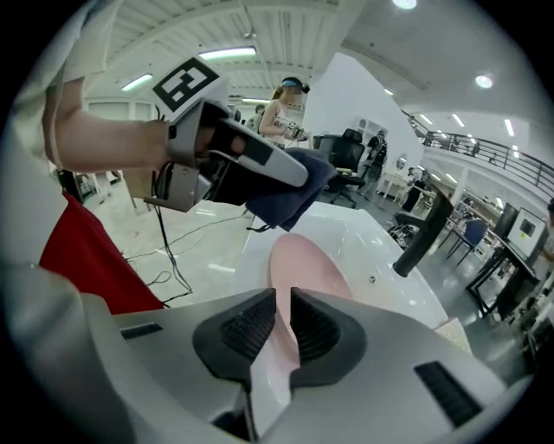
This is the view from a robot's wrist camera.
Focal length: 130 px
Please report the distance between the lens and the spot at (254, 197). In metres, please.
0.145 m
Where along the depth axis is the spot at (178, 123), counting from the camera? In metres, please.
0.074 m
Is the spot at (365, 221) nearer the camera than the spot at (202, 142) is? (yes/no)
No
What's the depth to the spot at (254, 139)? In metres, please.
0.102 m
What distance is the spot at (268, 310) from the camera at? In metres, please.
0.091 m
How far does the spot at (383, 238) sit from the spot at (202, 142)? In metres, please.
0.491 m
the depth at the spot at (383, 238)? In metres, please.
0.359 m
